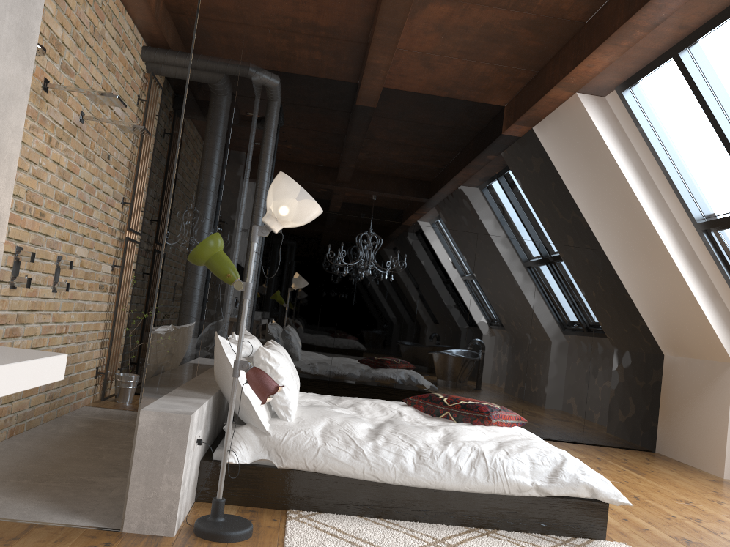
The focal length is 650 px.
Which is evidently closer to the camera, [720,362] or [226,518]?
[226,518]

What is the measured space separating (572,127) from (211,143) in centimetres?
382

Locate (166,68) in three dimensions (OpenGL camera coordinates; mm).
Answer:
(-1761, 1822, -5773)

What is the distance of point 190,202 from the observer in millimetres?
3159

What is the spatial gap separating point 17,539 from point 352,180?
15.5ft

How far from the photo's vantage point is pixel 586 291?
6734 mm

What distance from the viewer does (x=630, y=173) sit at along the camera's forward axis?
5.70 metres

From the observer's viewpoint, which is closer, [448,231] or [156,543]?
[156,543]

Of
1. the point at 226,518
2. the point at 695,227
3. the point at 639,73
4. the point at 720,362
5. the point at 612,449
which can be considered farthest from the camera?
the point at 612,449

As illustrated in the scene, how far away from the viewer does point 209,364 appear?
180 inches

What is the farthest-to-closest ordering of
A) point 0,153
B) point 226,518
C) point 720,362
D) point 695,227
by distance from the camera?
point 720,362
point 695,227
point 226,518
point 0,153

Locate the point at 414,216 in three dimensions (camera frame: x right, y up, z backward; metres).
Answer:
(0.50, 0.58, -6.61)

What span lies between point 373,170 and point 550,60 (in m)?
1.99

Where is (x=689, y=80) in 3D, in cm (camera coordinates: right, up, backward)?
(233, 138, -467)

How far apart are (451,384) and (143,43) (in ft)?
14.0

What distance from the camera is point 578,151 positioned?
6.18 m

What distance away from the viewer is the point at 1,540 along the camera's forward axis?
240 cm

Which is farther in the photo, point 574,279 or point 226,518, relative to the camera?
point 574,279

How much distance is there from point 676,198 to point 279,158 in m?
3.68

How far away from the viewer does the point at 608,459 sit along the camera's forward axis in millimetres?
5871

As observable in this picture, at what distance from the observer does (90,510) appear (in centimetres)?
285

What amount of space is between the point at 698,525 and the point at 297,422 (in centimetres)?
252

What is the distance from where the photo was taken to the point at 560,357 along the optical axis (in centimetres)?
666
